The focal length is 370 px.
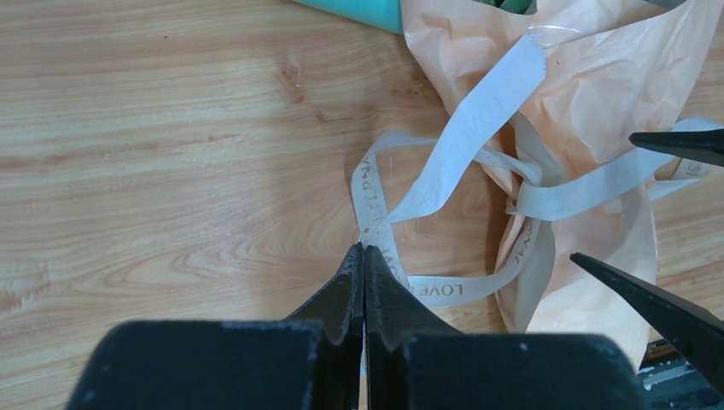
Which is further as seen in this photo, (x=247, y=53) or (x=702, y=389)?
(x=702, y=389)

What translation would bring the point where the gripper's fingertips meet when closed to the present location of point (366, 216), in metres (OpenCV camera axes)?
(0.000, -0.011, 0.134)

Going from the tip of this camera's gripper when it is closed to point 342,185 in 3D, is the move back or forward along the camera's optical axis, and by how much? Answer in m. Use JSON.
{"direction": "forward", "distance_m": 0.127}

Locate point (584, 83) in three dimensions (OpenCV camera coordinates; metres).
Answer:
(0.137, -0.080, 0.233)

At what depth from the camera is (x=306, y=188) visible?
0.27 metres

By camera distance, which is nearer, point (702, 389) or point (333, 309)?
point (333, 309)

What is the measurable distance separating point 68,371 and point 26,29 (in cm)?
21.8

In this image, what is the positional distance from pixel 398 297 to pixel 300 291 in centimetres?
20.1

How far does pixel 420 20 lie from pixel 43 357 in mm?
326

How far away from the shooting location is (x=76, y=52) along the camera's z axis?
0.22 metres

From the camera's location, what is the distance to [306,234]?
0.28m

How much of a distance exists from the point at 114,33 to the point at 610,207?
13.53 inches

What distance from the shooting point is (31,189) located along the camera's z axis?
0.23 meters

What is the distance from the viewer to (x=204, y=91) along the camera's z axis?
24.5 centimetres

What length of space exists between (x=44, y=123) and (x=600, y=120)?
13.86 inches

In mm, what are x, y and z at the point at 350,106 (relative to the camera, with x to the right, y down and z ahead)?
(-13, -75, 270)

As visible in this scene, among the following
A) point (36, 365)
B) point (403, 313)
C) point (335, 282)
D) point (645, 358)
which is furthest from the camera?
point (645, 358)

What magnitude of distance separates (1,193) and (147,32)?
5.25 inches

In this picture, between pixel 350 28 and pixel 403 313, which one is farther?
pixel 350 28

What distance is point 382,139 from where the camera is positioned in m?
0.28

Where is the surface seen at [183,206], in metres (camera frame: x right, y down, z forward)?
(-0.126, -0.002, 0.251)

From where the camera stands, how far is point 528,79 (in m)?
0.20

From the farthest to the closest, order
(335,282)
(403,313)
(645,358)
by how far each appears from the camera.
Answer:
1. (645,358)
2. (335,282)
3. (403,313)

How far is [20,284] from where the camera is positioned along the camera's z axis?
0.765 feet

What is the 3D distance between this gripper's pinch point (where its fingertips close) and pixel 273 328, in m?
0.12

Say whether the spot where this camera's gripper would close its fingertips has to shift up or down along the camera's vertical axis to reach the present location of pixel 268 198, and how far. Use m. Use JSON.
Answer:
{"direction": "up", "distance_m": 0.025}

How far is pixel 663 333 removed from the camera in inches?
7.13
